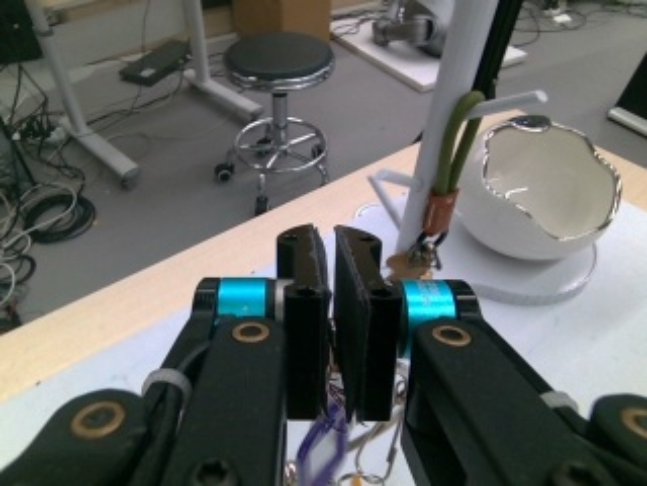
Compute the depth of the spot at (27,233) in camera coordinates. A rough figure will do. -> 127 cm.
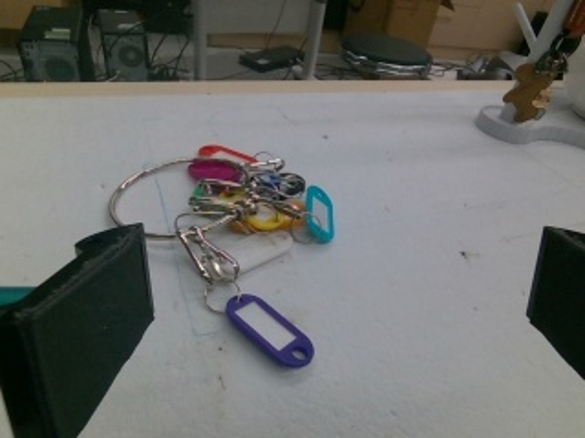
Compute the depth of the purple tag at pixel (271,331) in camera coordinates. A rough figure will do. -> 18 cm.
